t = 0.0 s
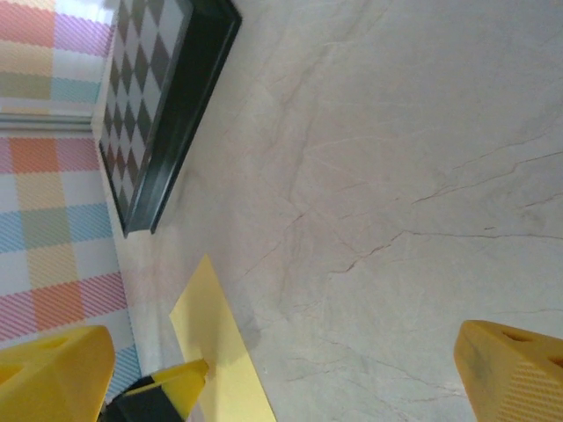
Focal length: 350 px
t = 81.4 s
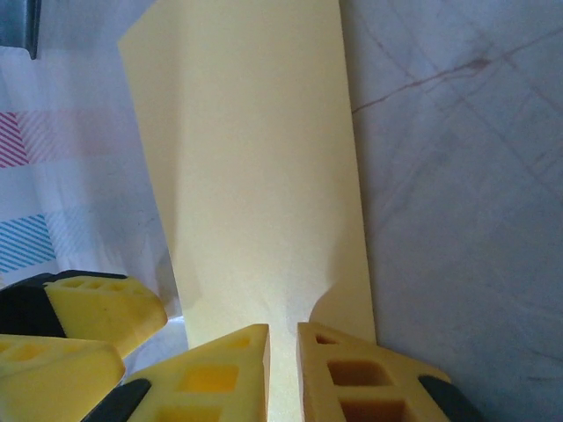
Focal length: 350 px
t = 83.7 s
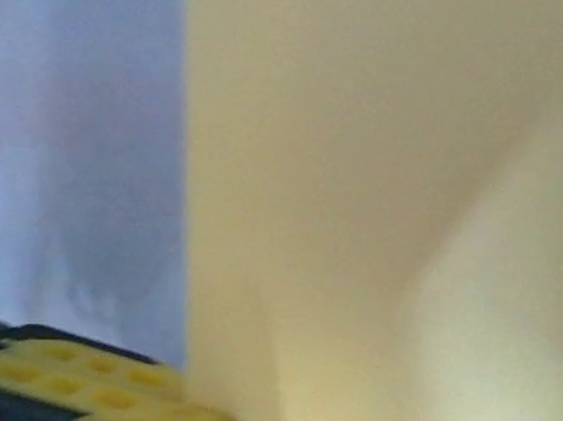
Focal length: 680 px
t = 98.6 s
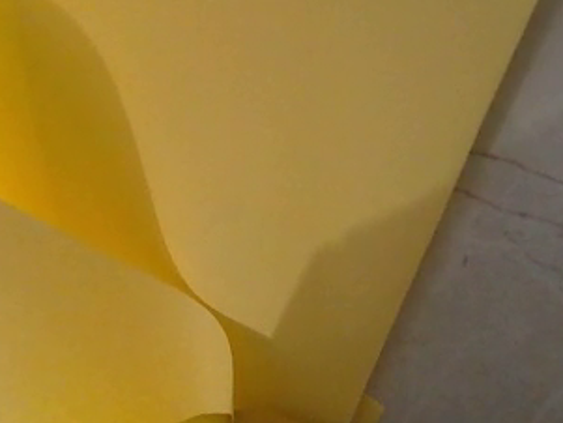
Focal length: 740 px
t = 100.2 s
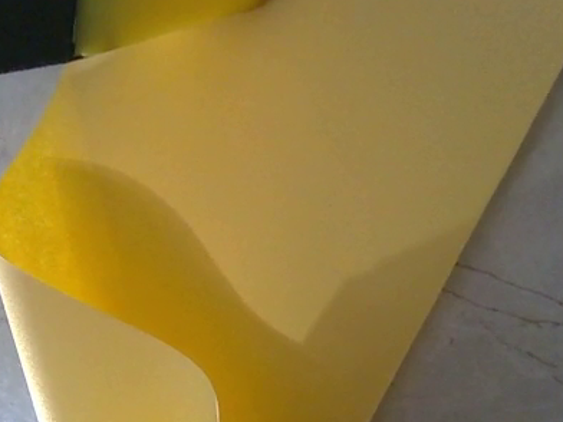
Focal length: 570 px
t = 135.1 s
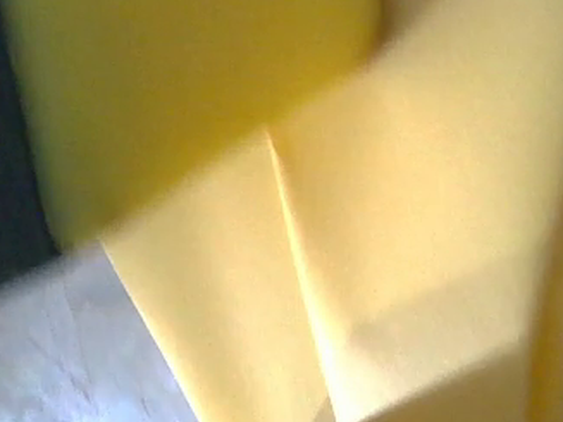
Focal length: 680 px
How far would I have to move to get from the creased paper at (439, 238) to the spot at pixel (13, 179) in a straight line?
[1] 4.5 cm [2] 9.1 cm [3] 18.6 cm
1
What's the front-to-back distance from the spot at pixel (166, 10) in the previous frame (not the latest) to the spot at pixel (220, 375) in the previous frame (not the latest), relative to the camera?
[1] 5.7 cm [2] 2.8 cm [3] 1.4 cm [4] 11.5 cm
2
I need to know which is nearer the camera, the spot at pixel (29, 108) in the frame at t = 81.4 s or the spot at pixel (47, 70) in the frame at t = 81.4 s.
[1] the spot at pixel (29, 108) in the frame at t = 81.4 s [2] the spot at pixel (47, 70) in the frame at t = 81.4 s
2
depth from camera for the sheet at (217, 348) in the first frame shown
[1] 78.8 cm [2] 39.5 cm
2
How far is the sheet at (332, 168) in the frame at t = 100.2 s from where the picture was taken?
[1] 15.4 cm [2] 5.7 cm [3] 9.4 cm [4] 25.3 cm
3
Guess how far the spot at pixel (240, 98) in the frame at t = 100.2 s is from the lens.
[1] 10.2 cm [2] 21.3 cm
1
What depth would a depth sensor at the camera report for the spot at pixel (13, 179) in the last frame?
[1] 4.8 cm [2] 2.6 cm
1
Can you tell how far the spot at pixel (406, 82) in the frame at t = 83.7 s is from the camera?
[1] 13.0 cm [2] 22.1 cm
1
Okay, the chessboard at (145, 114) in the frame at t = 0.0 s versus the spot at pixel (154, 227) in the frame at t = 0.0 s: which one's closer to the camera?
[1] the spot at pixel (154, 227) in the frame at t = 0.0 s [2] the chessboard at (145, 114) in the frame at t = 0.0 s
2
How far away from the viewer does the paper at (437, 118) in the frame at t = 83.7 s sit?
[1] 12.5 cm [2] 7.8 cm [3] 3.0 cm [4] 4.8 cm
1
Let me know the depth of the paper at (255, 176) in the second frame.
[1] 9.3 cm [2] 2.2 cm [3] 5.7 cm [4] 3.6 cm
1
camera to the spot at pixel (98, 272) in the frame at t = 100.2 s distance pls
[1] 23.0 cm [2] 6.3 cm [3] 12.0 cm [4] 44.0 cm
3
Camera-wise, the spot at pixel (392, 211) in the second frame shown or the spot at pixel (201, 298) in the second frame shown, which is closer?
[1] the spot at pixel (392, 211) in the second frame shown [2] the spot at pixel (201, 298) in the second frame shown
1
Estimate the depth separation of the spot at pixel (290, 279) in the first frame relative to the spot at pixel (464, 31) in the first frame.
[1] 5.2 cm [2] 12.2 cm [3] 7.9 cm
2
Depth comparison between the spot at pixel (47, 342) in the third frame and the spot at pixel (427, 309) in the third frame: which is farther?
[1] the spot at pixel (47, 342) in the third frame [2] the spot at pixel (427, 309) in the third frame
1
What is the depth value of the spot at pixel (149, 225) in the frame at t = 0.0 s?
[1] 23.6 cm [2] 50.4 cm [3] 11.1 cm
2
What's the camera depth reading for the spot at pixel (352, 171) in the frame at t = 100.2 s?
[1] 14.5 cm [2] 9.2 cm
2
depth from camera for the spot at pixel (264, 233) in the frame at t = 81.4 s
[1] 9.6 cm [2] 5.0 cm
1
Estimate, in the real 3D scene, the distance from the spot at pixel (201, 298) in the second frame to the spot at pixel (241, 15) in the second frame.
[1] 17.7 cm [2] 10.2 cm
2
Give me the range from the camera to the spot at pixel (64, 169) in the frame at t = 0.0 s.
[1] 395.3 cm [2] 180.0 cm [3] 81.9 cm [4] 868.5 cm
3
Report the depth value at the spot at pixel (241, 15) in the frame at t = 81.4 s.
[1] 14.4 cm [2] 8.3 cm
2
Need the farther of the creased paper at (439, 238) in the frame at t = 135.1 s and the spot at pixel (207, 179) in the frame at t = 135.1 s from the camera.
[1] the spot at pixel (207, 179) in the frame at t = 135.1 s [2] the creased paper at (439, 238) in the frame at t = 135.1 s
1
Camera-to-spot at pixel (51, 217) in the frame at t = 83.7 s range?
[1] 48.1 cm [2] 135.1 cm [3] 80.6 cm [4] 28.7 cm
4
